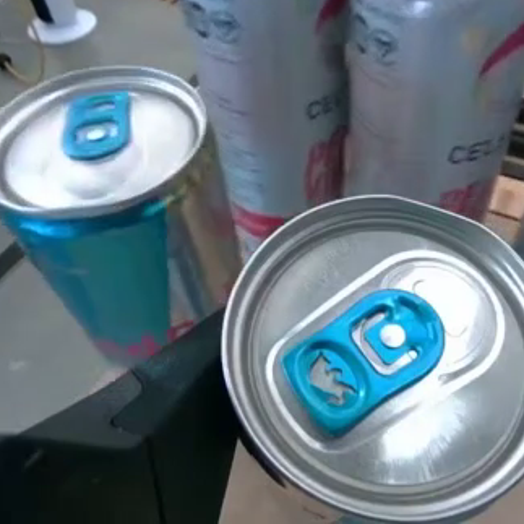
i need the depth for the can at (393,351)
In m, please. Around 0.079 meters.
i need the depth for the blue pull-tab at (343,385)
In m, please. Around 0.078 meters.
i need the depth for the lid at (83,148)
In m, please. Around 0.117 meters.
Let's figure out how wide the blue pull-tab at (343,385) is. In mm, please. Around 14 millimeters.
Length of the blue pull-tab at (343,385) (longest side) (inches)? Around 0.9 inches.
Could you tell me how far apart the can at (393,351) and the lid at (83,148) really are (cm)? Around 8.4 centimeters.
